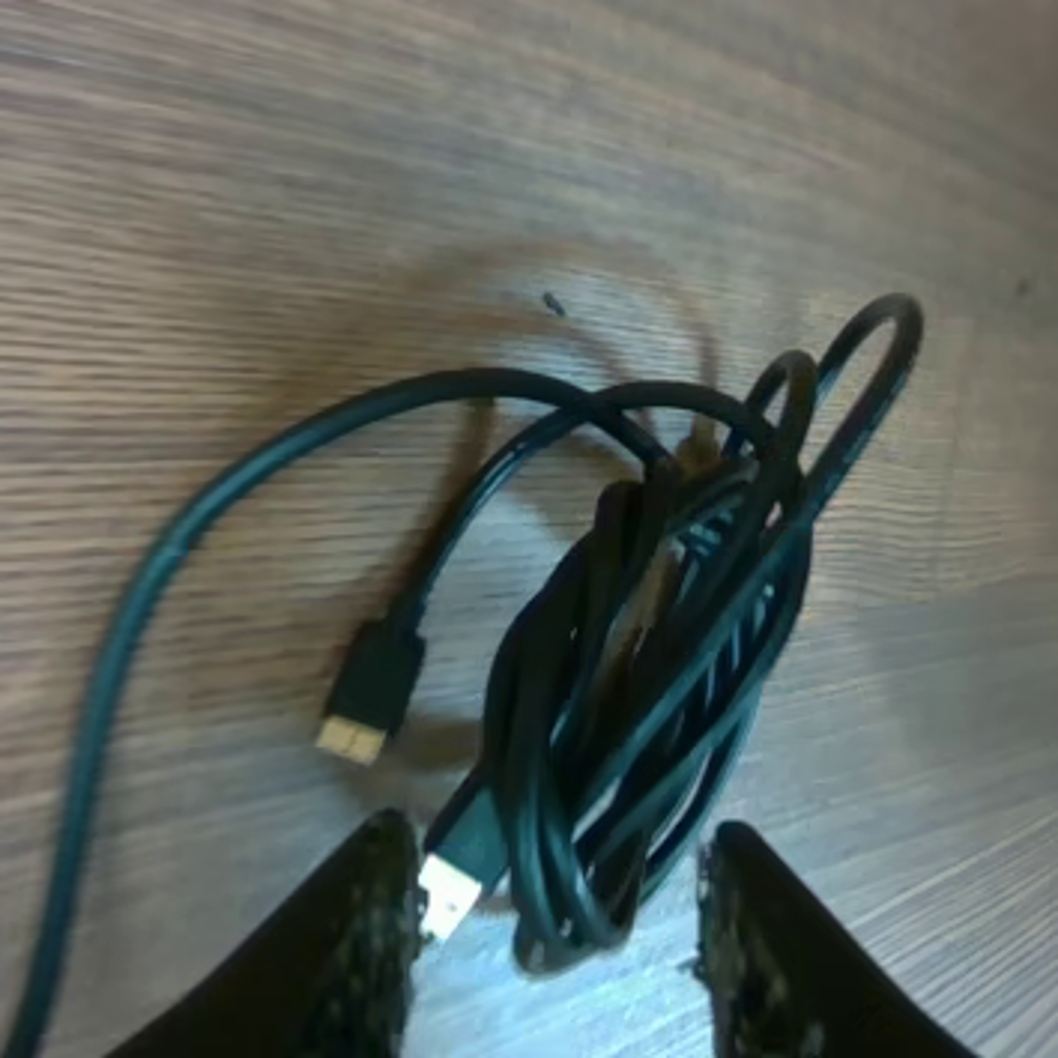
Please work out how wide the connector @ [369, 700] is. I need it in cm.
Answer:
1.5 cm
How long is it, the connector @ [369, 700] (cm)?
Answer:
2.9 cm
